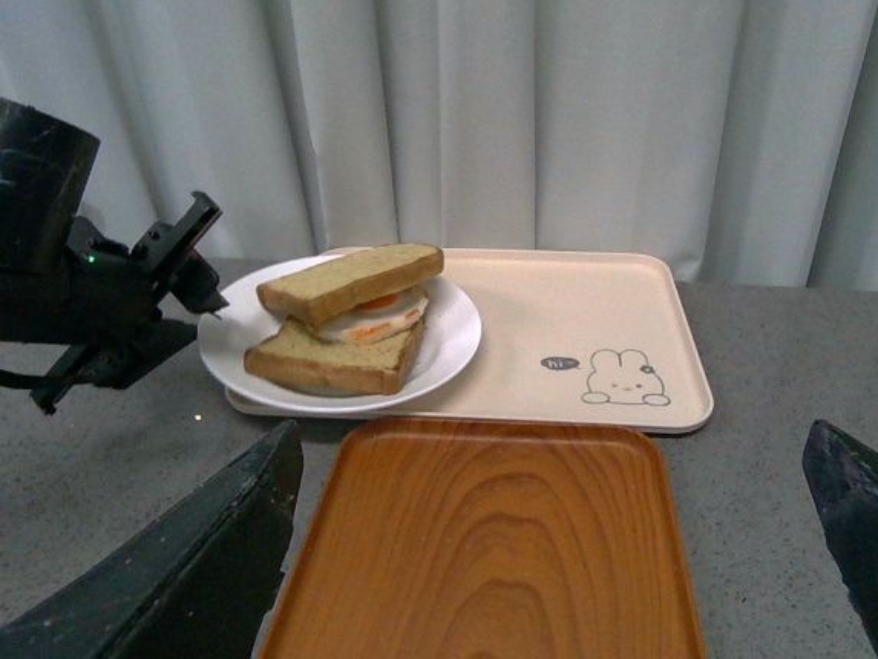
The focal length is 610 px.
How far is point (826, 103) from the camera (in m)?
0.54
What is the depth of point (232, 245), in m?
0.69
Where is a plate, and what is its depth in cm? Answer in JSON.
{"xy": [226, 333], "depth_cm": 51.7}
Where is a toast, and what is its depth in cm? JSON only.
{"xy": [331, 287], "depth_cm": 49.3}
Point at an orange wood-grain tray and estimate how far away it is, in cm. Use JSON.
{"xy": [498, 540], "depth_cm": 36.6}
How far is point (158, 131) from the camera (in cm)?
64.0
